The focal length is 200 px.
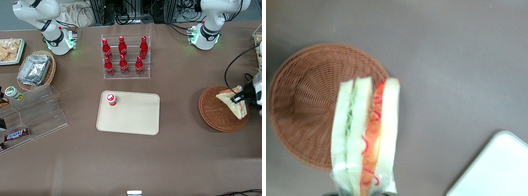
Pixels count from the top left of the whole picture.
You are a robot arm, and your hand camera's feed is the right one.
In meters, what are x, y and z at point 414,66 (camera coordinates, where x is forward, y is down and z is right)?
(0.474, -0.076, 0.041)

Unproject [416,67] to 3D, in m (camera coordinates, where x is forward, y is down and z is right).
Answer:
(0.475, -0.072, 0.047)

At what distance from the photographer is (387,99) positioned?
170 millimetres

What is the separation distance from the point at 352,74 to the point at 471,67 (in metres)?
0.285

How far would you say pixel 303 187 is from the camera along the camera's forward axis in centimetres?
50.0

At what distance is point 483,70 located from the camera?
1.592 feet

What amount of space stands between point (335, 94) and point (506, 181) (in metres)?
0.505

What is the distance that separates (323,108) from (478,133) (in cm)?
39.4

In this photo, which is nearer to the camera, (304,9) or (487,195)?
(304,9)

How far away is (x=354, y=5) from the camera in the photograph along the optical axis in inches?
17.58

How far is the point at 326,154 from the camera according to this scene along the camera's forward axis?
0.457 meters

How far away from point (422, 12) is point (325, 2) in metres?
0.220

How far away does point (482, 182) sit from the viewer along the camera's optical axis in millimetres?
525

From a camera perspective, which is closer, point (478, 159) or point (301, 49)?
point (301, 49)

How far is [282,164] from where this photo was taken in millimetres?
488

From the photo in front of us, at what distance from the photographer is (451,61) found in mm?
478
